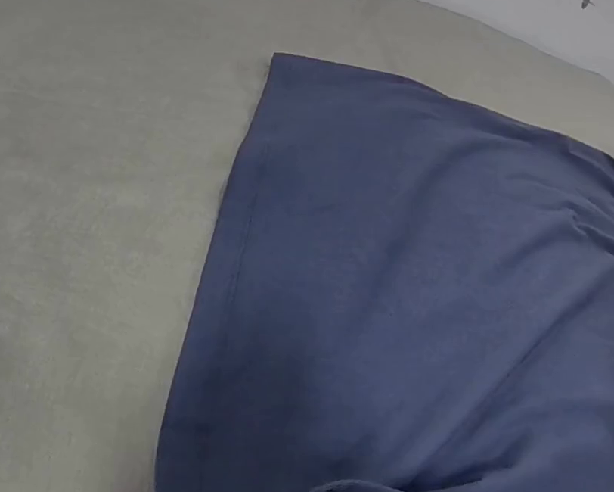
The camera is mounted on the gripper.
Need to know the nearer one: point [25, 142] or point [180, 366].
point [180, 366]
Camera-to-point [358, 453] range?
~16.9 centimetres
Tell me how far into the scene point [497, 110] sits, measured from the camera.
~46.6 centimetres
In this picture, how far from the camera is point [373, 194]?
~29.4 centimetres
How far does point [525, 407] sit from point [358, 453]?
~9.9 centimetres
How far is it from point [497, 110] over to point [373, 194]?
~27.7 centimetres
